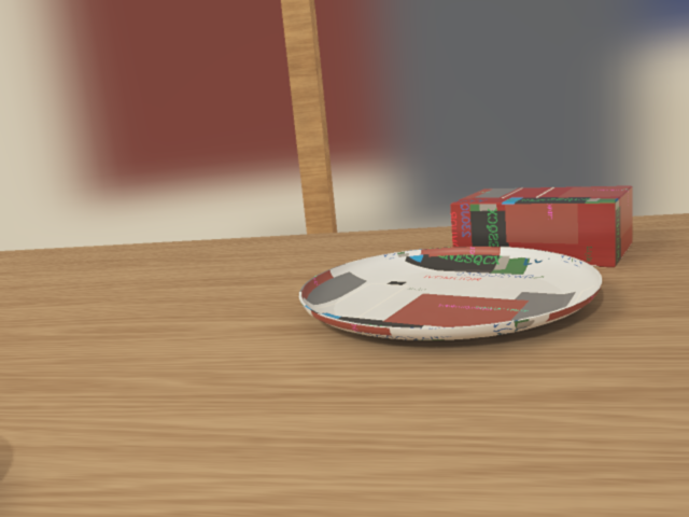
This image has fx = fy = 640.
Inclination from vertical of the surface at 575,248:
0 deg
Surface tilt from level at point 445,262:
24 deg
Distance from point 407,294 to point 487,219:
9 centimetres
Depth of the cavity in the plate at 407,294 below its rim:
1 centimetre
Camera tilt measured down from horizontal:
13 deg
